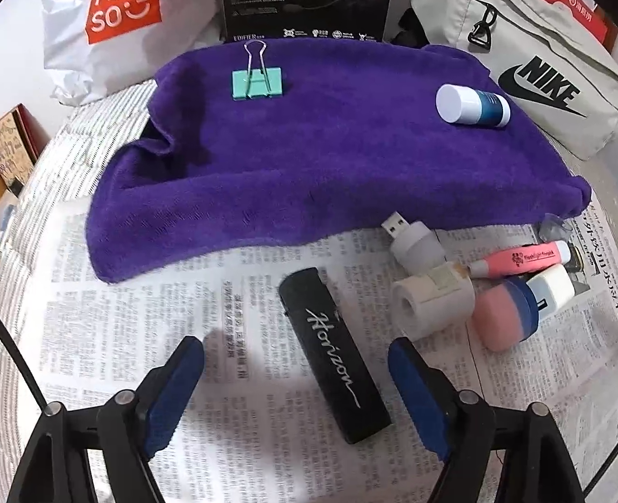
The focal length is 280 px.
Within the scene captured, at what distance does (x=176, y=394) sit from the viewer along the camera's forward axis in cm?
7.7

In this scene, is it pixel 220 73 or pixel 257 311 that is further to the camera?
pixel 220 73

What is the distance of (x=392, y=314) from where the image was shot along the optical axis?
0.129 m

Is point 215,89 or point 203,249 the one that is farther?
point 215,89

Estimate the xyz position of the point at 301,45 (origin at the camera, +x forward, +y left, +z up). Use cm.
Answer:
(22.2, 0.5, 20.5)

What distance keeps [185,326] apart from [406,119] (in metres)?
0.218

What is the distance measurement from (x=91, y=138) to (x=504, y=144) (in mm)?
407

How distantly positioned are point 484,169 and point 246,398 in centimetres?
22.5

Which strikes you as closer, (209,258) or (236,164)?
(209,258)

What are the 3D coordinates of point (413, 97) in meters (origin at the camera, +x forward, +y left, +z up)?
(0.225, -0.102, 0.149)

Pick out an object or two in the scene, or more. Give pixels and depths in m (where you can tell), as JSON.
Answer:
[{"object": "purple towel", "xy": [323, 169], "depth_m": 0.123}, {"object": "white roll", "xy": [434, 300], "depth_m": 0.105}, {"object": "white-and-blue bottle", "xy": [473, 105], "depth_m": 0.185}, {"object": "pink-and-blue cap", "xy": [503, 314], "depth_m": 0.113}, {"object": "white charger", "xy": [553, 287]}, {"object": "green clip", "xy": [257, 84], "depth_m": 0.202}]

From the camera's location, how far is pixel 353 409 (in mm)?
98

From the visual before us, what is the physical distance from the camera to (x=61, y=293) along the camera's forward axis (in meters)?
0.120

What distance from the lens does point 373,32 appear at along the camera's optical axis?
285mm

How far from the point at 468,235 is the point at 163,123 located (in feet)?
0.678

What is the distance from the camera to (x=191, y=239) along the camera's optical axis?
130mm

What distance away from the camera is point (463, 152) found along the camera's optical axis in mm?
189

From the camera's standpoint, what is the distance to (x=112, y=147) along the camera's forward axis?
0.188 meters
